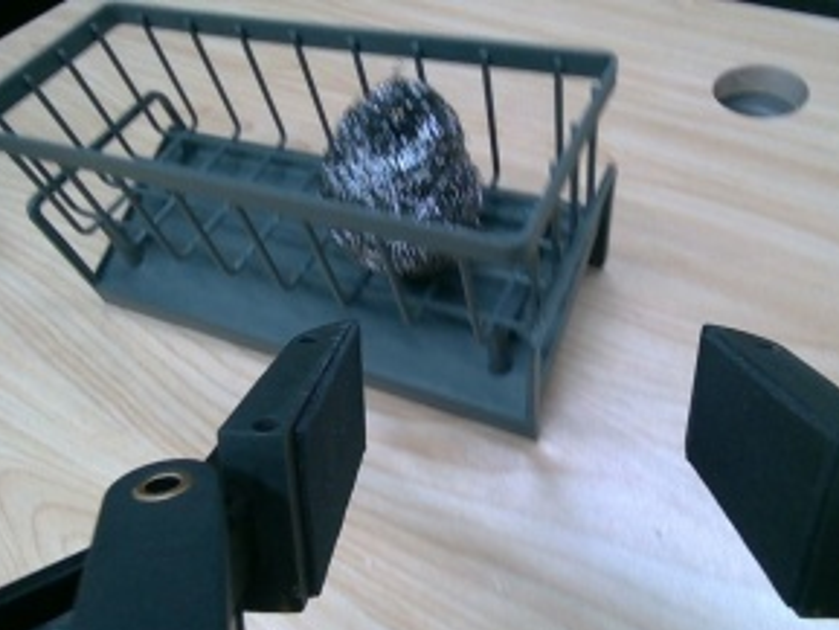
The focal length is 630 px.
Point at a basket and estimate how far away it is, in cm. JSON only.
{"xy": [143, 108], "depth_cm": 30.2}
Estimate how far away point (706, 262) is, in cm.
28.0
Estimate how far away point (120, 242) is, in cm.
28.8
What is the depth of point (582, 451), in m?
0.236
